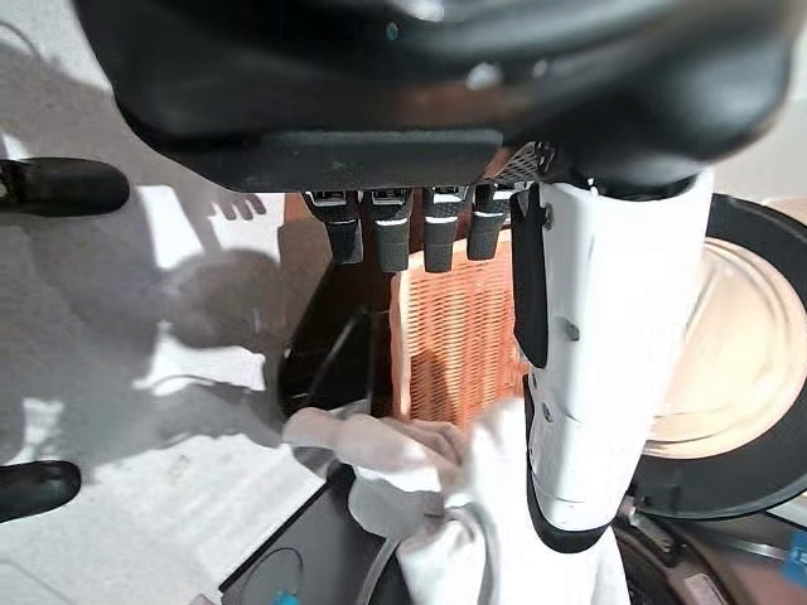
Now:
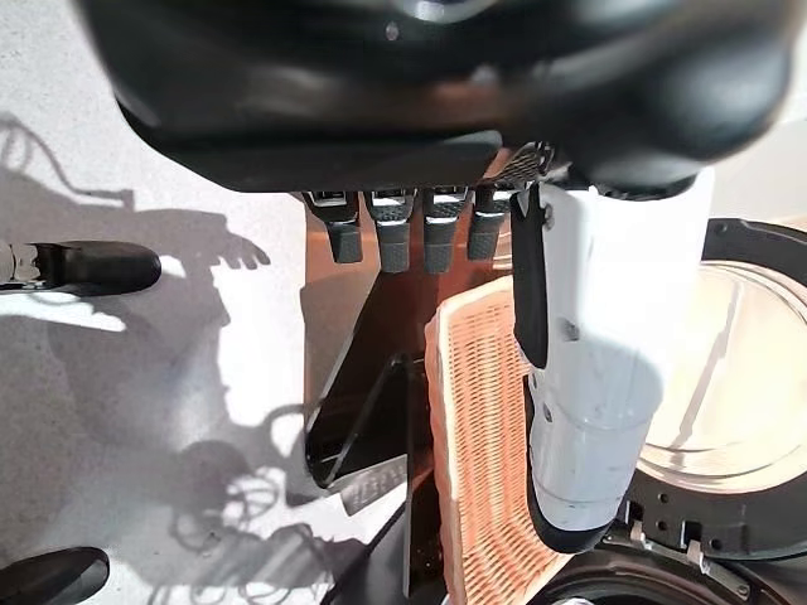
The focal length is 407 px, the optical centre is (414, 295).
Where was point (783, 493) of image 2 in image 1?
[718, 462]
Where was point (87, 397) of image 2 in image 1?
[55, 319]
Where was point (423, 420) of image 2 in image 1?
[384, 368]
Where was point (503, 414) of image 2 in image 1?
[465, 368]
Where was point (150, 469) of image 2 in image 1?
[121, 392]
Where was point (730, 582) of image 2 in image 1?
[656, 536]
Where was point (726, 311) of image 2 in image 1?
[698, 287]
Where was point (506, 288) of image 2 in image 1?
hidden
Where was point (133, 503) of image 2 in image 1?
[103, 422]
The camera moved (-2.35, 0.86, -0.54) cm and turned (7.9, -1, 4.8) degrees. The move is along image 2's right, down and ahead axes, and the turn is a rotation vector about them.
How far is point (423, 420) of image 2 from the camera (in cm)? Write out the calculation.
Match in image 1: (384, 368)
Lens distortion: small
Without the rotation = (384, 368) rotated by (-7.9, 1, -4.8) degrees = (399, 430)
Shift in x = 399 - 423 = -24 px
Pixels from centre = 399 - 414 = -15 px
Depth = (focal length * move right - pixels from centre * move ahead) / shift = (407 * (-2.35) - (-15) * (-0.54)) / (-24) = (-956.45 - 8.1) / (-24) = -964.55 / (-24) = 40.2 cm
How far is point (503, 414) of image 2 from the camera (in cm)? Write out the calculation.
Match in image 1: (465, 368)
Lens distortion: small
Without the rotation = (465, 368) rotated by (-7.9, 1, -4.8) degrees = (483, 423)
Shift in x = 483 - 503 = -20 px
Pixels from centre = 483 - 414 = 69 px
Depth = (focal length * move right - pixels from centre * move ahead) / shift = (407 * (-2.35) - 69 * (-0.54)) / (-20) = (-956.45 - (-37.26)) / (-20) = -919.19 / (-20) = 46.0 cm
